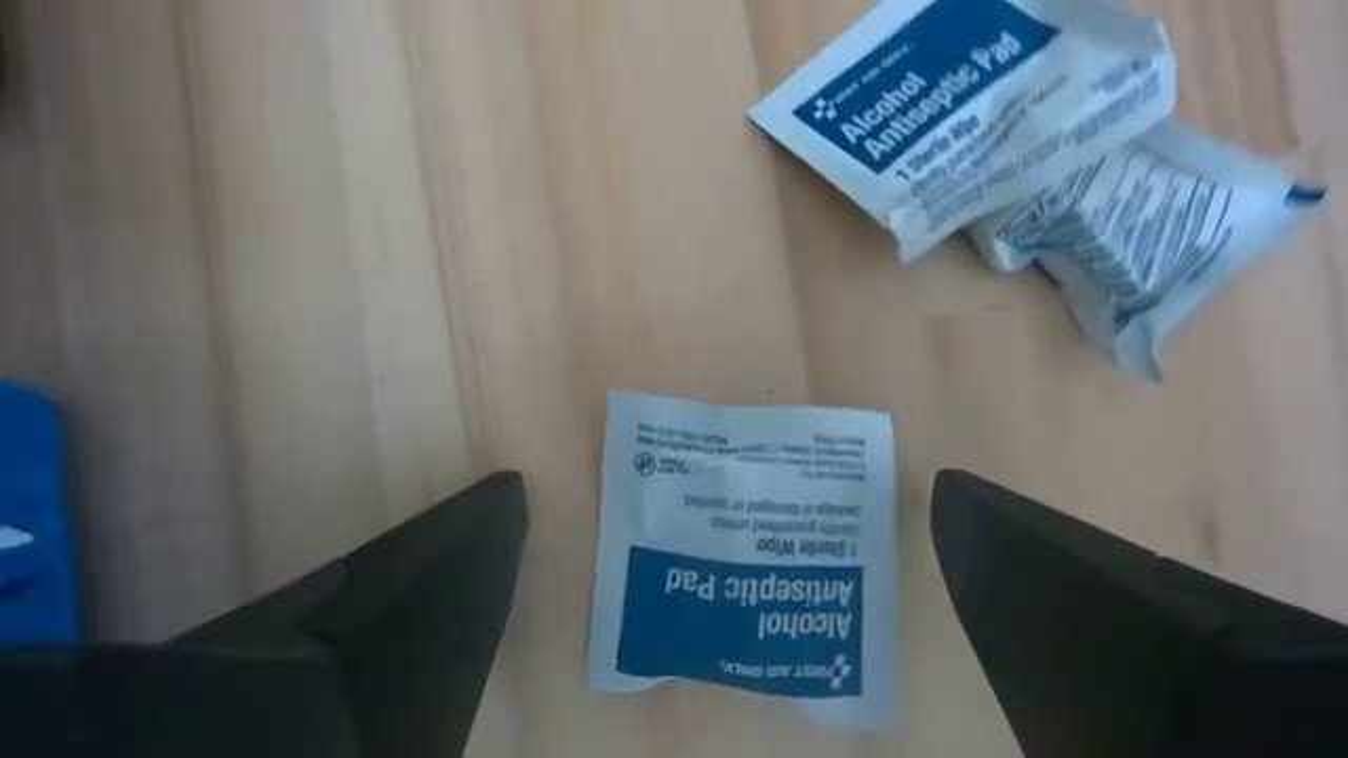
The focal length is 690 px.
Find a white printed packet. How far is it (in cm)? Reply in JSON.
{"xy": [746, 565], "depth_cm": 10.7}
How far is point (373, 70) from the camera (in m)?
0.105
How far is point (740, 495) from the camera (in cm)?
10.7
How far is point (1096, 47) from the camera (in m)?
0.100
